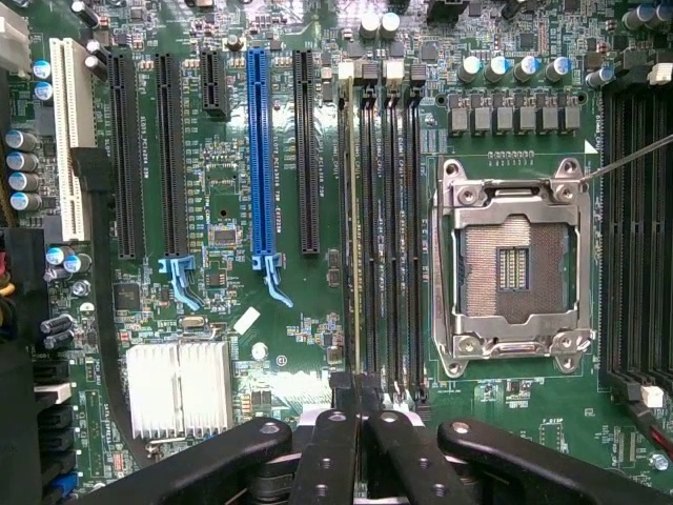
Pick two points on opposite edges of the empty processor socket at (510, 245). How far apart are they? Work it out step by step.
Actual size ≈ 8.3 cm
Edge pixels: (510, 181), (512, 357)
Apparent size = √((512 − 510)² + (357 − 181)²) = 176 px
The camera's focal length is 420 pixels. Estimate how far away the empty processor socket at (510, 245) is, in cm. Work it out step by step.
Distance = focal length × actual size ÷ apparent size = 420 × 8.3 ÷ 176 = 19.8 cm
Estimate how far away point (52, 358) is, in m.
0.196
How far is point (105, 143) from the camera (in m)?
0.191
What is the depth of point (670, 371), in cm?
19.8
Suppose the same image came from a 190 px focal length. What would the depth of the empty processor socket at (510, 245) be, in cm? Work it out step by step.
Distance = focal length × actual size ÷ apparent size = 190 × 8.3 ÷ 176 = 9.0 cm
